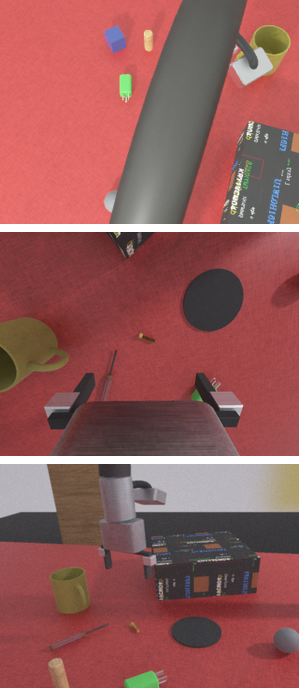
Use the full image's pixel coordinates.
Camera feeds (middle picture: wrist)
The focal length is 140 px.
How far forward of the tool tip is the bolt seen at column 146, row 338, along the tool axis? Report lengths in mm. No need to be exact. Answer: 120 mm
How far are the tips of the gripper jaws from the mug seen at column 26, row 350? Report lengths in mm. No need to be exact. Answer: 163 mm
